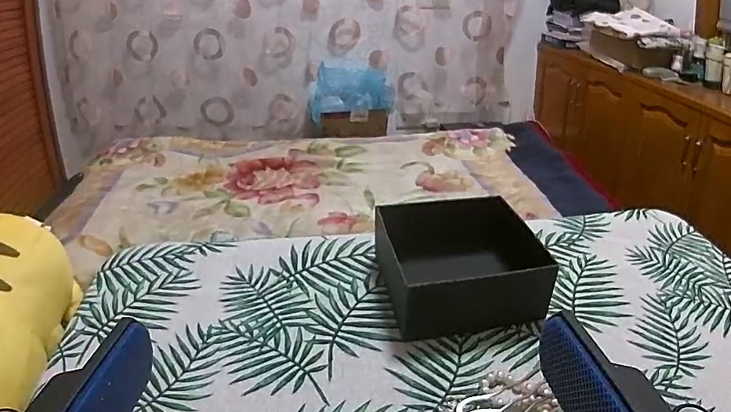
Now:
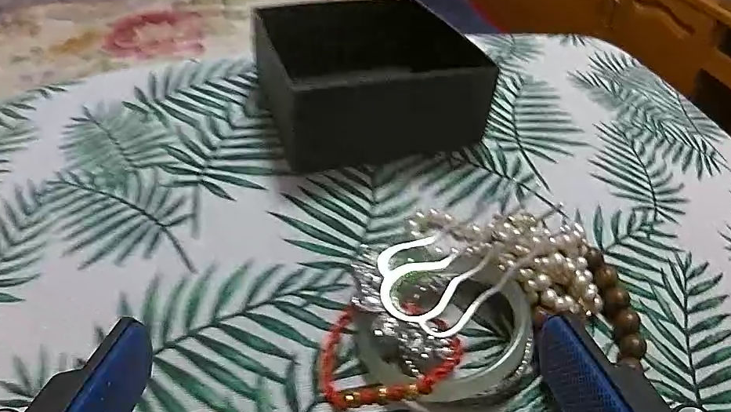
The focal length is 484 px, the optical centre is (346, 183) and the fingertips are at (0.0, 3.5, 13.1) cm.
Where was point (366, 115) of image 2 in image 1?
[458, 304]
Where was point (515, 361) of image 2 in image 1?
out of view
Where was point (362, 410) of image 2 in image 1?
out of view
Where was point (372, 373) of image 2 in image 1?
out of view
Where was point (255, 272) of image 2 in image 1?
[372, 409]
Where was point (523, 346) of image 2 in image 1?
out of view
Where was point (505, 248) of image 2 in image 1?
[544, 401]
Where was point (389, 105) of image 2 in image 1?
[476, 295]
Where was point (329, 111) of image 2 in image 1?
[432, 299]
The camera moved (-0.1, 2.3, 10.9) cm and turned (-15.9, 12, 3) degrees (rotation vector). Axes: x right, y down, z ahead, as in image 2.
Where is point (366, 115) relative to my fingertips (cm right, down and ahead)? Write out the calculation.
In image 1: (458, 304)
Lens distortion: too large to triangulate
Depth by eye: about 26.0 cm
Right of the camera = (x - centre x) * depth / focal length = (366 - 346) * 26.0 / 484 = 1.1 cm
Down from the camera = (y - centre y) * depth / focal length = (115 - 183) * 26.0 / 484 = -3.7 cm
Offset = (right, down, depth) - fingertips = (1.1, -3.7, 26.0) - (0.0, 3.5, 13.1) = (1.1, -7.2, 12.9) cm
Between the fingers? no
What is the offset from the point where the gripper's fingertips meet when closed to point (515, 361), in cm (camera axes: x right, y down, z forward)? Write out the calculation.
In image 1: out of view, so can't triangulate
Depth by eye: about 16.7 cm
Right of the camera: about 6.4 cm
Down from the camera: about 6.7 cm
Offset = (right, down, depth) - fingertips = (6.4, 6.7, 16.7) - (0.0, 3.5, 13.1) = (6.4, 3.2, 3.6) cm
Between the fingers? no
